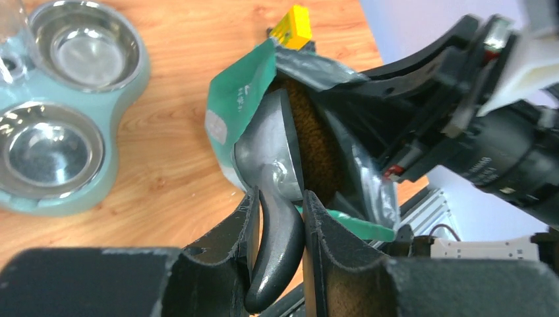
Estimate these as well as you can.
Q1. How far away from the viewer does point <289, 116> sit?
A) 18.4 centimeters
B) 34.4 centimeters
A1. A

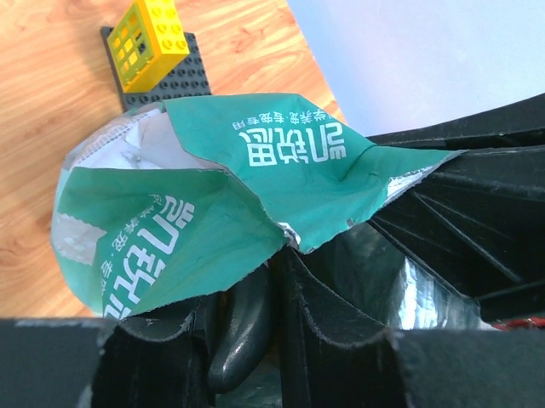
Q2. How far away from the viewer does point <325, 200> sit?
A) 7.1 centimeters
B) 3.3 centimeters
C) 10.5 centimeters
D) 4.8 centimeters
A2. C

